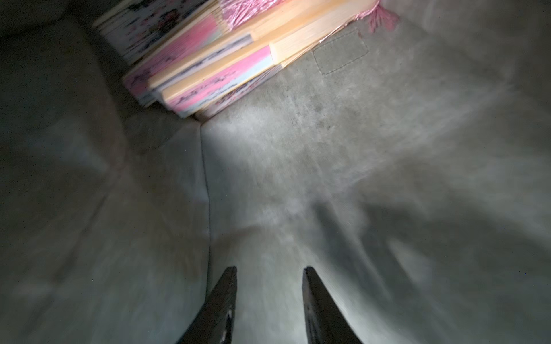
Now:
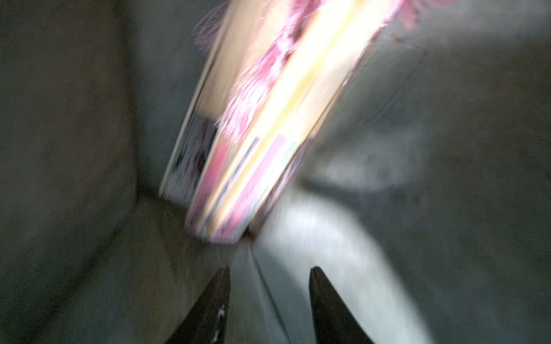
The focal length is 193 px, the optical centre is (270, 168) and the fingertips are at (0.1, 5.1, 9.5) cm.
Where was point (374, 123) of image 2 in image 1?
[326, 77]
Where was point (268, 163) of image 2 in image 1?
[248, 64]
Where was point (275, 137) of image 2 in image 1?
[264, 45]
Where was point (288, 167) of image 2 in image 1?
[255, 78]
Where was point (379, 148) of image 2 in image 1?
[323, 92]
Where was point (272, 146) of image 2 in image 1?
[258, 51]
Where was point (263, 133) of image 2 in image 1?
[256, 35]
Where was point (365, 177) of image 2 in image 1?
[308, 106]
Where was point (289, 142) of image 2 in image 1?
[269, 57]
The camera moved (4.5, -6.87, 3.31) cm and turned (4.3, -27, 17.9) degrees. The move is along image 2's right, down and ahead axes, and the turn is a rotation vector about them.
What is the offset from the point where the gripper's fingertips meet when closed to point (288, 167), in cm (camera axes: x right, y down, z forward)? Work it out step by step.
Same point in image 1: (255, 78)
Lens distortion: small, but non-square pixels can throw off triangulation
Depth ≈ 16.4 cm
Right of the camera = (x - centre x) · depth / focal length = (288 - 270) · 16.4 / 193 = 1.5 cm
Down from the camera = (y - centre y) · depth / focal length = (167 - 168) · 16.4 / 193 = -0.1 cm
Offset = (right, down, depth) - fingertips = (1.5, -0.1, 16.4) - (0.1, 5.1, 9.5) = (1.4, -5.2, 6.9) cm
Between the fingers? no
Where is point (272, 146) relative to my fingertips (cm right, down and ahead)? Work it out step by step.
Same point in image 1: (258, 51)
Lens distortion: small, but non-square pixels can throw off triangulation
Depth ≈ 14.7 cm
Right of the camera = (x - centre x) · depth / focal length = (272 - 270) · 14.7 / 193 = 0.2 cm
Down from the camera = (y - centre y) · depth / focal length = (146 - 168) · 14.7 / 193 = -1.7 cm
Offset = (right, down, depth) - fingertips = (0.2, -1.7, 14.7) - (0.1, 5.1, 9.5) = (0.1, -6.8, 5.2) cm
Between the fingers? no
